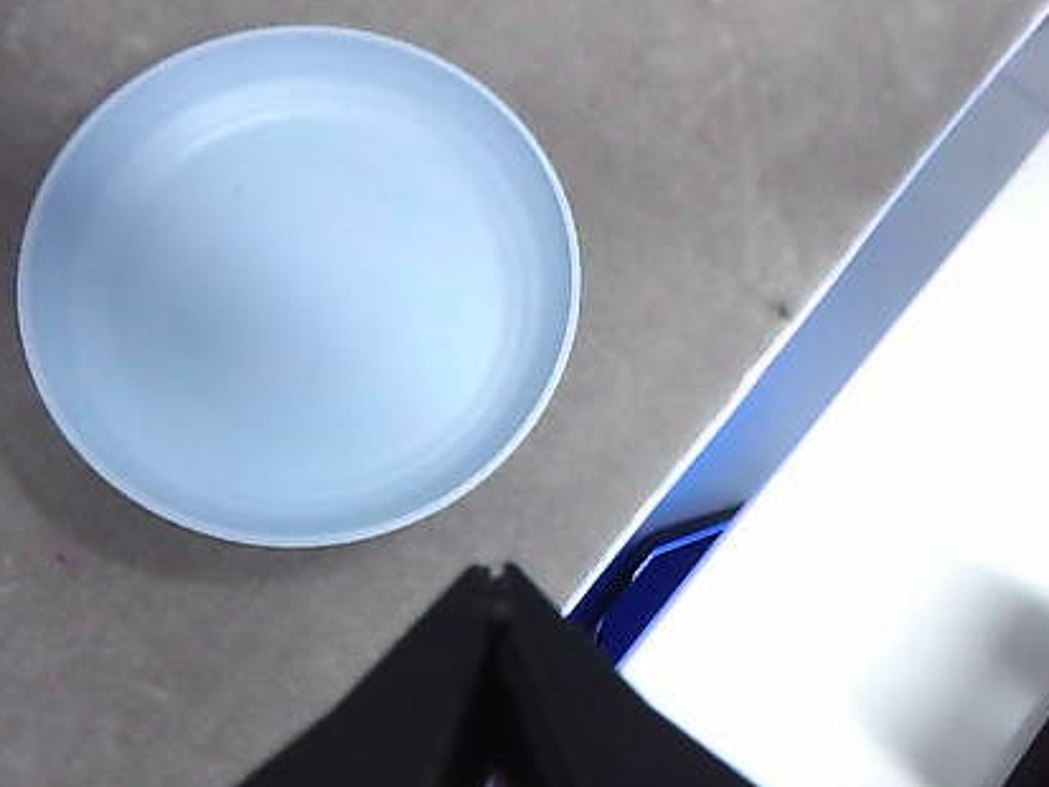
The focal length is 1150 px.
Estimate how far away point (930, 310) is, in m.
0.445
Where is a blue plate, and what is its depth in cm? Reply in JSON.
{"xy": [300, 285], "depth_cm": 42.9}
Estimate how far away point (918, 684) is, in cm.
40.4
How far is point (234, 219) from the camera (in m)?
0.435
